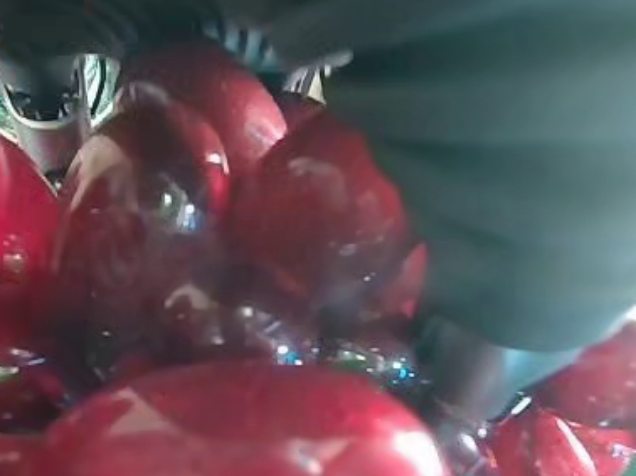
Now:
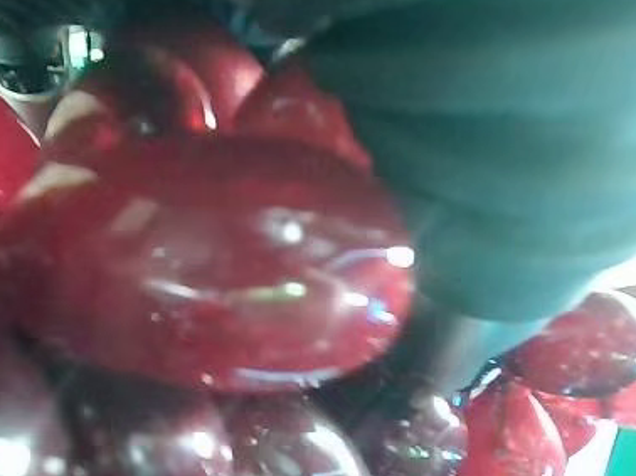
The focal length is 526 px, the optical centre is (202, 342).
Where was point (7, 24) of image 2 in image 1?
on the gripper
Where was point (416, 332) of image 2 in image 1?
on the gripper
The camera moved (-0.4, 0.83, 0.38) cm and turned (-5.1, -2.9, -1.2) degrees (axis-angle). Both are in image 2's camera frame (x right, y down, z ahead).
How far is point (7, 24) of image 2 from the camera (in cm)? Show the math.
Match in image 1: it moves with the camera, so can't triangulate
Depth by eye: about 7.8 cm
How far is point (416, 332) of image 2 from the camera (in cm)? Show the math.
Match in image 1: it moves with the camera, so can't triangulate
Depth by eye: about 7.7 cm
